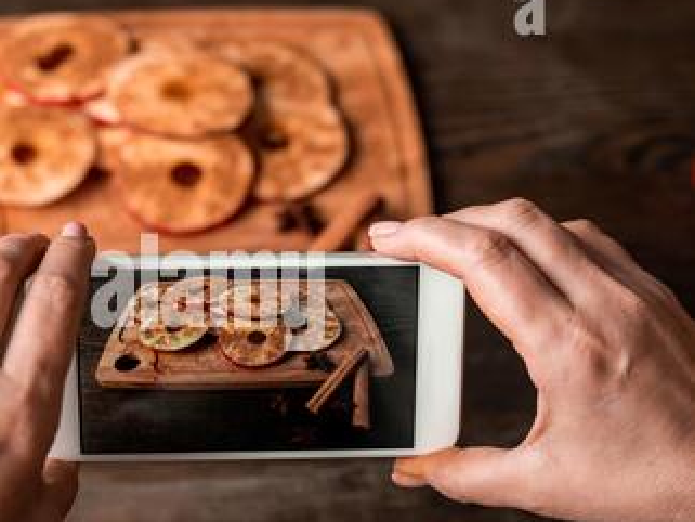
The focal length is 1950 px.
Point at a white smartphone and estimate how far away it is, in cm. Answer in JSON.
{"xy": [263, 358], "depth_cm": 72.3}
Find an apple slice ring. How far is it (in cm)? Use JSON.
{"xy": [180, 94], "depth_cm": 91.8}
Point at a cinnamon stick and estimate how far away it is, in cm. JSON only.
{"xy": [345, 224], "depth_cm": 88.6}
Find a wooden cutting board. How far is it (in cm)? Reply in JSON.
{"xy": [98, 200], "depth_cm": 90.6}
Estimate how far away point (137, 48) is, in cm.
96.4
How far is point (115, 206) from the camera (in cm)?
90.4
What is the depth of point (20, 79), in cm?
92.9
